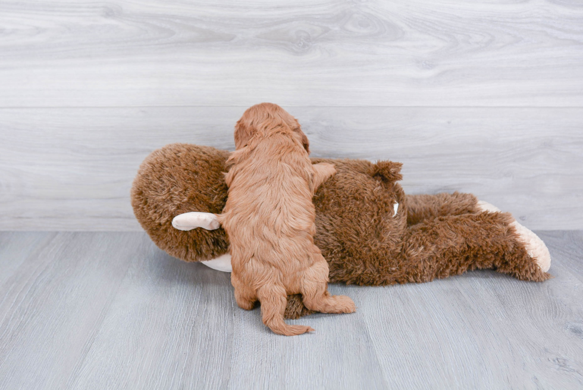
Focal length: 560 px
Question: If I'm looking through this camera, how far away is the puppy @ (276, 219)? Reply in plain English.
Answer: Roughly 69.3 cm from the viewpoint.

Question: 50 cm: is the brown teddy bear wider than that?
Answer: no

Question: What's the puppy @ (276, 219)'s width? Reply in plain English.
Answer: Around 11.5 cm, I'd say.

Question: Which of these two is the bigger thing: the brown teddy bear, the puppy @ (276, 219)? Reply in plain English.
Answer: bigger is the brown teddy bear

Question: What's the distance from my viewpoint to the brown teddy bear? Reply in plain English.
Answer: Estimated at 77.9 cm.

